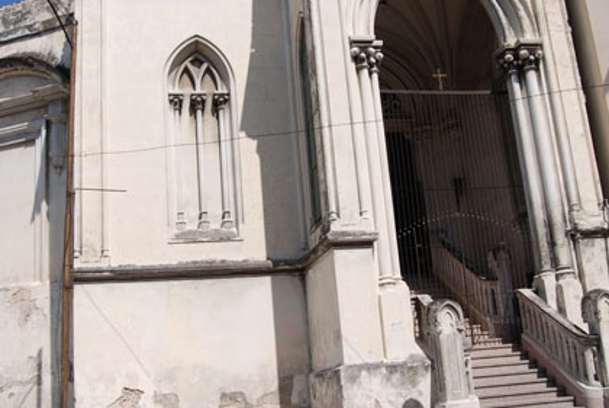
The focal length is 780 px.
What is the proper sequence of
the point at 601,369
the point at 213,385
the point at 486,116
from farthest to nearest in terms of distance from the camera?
the point at 486,116 → the point at 213,385 → the point at 601,369

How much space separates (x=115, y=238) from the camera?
14.3m

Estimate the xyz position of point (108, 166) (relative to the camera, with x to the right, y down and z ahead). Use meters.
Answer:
(-3.68, -0.71, 14.51)

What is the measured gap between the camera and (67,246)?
1220 centimetres

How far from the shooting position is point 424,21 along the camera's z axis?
18.0m

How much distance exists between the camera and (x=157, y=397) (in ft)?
45.0

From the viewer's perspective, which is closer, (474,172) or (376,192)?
(376,192)

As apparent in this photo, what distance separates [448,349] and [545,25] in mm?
6778

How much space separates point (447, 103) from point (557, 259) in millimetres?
5802

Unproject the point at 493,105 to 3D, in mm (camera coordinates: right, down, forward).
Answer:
(4180, -2184, 17342)

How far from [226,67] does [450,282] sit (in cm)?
634

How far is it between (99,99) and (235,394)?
6.01 meters

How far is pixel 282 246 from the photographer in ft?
48.7

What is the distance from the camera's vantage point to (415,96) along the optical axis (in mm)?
18606

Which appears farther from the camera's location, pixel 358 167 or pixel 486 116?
pixel 486 116

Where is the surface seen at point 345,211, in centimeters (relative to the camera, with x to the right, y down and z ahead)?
(66, 11, 1256)

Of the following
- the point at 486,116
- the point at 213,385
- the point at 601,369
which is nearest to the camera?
the point at 601,369

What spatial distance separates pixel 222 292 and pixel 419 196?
5.86 meters

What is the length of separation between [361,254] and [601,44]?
242 inches

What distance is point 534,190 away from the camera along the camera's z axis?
13998 millimetres

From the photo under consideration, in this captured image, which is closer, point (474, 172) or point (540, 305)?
point (540, 305)

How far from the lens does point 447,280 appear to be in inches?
647

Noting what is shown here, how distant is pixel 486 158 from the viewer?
17327mm
